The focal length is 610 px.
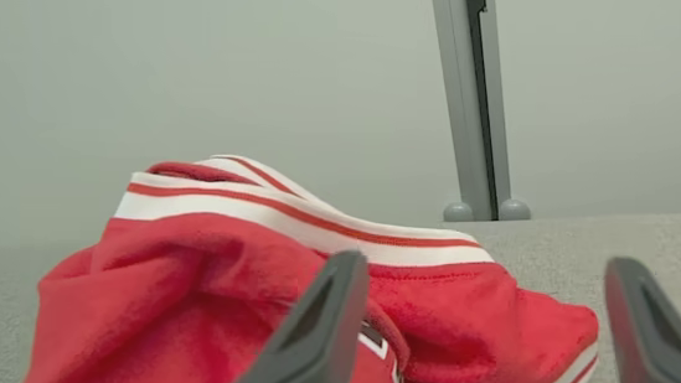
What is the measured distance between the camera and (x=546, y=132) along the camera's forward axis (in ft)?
2.217

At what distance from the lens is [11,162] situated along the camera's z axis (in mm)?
969

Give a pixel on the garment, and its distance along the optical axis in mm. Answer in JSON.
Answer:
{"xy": [199, 334], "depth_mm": 202}

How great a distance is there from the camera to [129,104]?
0.857 m

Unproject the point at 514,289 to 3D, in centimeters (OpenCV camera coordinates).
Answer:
(6.8, 3.8, 23.3)

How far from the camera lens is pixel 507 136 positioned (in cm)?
69.6

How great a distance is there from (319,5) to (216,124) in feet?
0.686

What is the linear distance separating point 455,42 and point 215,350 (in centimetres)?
54.9

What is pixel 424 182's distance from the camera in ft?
2.481

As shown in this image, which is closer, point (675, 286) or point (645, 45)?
point (675, 286)

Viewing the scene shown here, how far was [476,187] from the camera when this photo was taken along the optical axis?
73.7 centimetres

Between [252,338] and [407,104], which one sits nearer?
[252,338]

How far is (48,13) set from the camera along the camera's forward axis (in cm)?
84.3

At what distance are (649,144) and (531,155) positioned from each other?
13.6 cm

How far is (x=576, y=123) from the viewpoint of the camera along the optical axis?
25.93 inches

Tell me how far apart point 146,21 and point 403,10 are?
0.311 metres

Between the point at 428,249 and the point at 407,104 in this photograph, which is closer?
the point at 428,249

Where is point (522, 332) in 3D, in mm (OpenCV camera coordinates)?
(68, 54, 221)
